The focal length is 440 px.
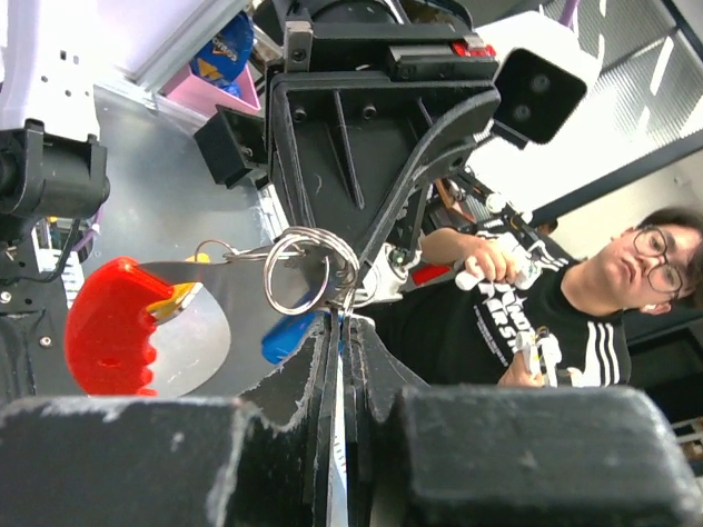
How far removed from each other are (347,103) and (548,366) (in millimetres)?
970

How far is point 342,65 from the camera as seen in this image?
0.183 m

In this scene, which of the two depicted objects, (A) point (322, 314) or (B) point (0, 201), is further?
(B) point (0, 201)

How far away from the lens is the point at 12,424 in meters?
0.033

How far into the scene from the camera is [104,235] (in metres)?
0.534

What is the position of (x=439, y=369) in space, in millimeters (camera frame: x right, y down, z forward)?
(224, 269, 1103)

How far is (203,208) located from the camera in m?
0.710

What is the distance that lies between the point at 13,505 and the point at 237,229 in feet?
2.487

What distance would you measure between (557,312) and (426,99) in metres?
1.014

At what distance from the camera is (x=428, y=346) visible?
3.739 feet

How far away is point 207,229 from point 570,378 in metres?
0.827

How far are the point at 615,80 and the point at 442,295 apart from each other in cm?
328.8

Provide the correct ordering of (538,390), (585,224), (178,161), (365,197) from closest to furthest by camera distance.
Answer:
(538,390) < (365,197) < (178,161) < (585,224)

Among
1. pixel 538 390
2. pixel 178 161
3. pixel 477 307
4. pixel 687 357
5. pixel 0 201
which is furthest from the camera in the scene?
pixel 687 357

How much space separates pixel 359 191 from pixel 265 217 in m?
0.709

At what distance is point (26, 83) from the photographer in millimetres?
343

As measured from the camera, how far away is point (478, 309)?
1135 mm

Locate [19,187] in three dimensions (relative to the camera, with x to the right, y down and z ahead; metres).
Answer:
(-0.263, -0.060, 0.342)

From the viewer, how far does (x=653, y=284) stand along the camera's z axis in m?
0.906

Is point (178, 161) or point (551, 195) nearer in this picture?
point (178, 161)

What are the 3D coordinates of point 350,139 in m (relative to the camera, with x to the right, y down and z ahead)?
(0.000, -0.051, 0.180)

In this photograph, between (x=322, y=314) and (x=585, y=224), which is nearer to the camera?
(x=322, y=314)

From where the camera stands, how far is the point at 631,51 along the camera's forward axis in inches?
130.38
